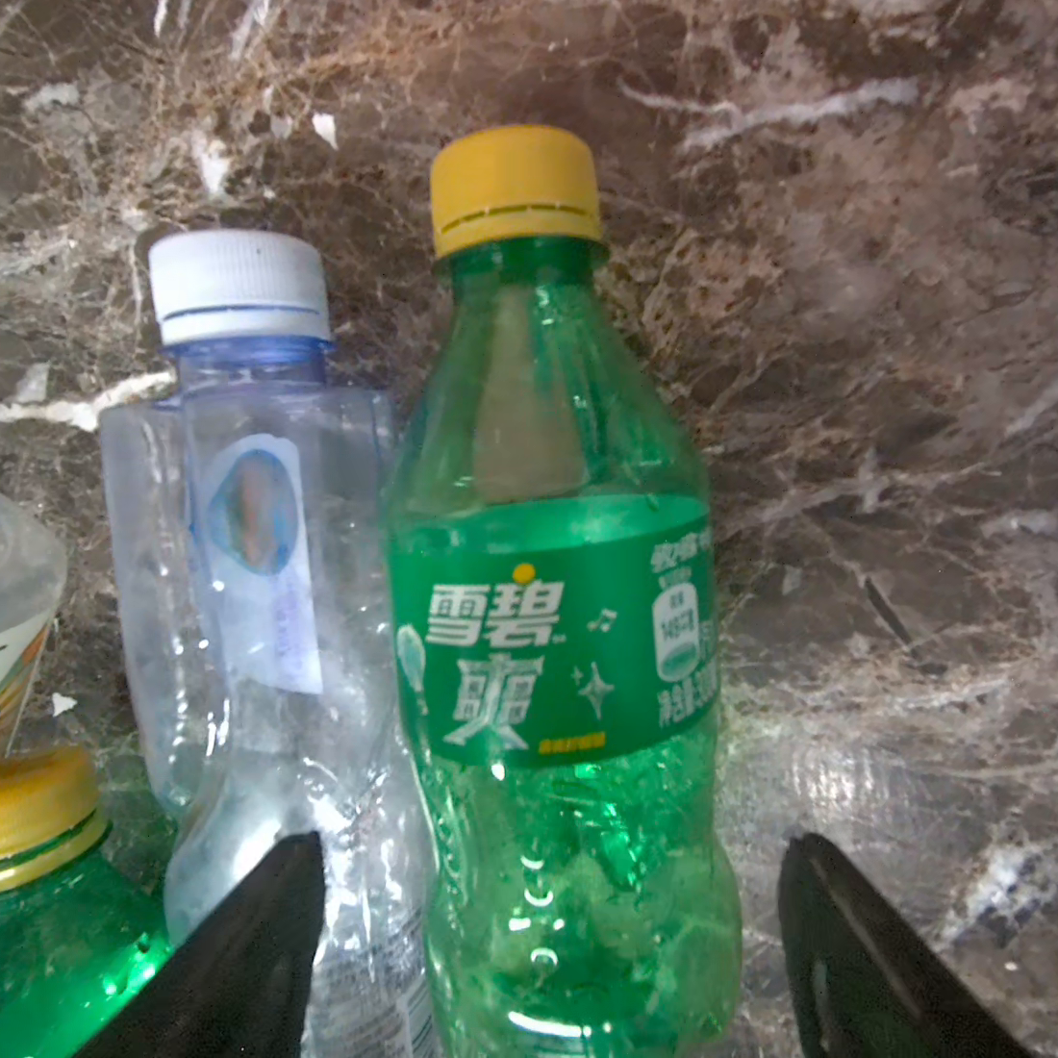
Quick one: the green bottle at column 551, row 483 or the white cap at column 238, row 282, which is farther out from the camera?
Depth comparison of the white cap at column 238, row 282 and the green bottle at column 551, row 483: the farther is the white cap.
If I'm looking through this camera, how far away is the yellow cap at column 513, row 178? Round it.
In this image, the depth of the yellow cap at column 513, row 178 is roughly 11 centimeters.
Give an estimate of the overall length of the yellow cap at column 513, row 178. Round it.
Based on the photo, the length of the yellow cap at column 513, row 178 is estimated at 3 centimeters.
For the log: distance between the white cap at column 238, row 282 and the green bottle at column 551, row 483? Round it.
As the crow flies, the white cap at column 238, row 282 to the green bottle at column 551, row 483 is 7 centimeters.
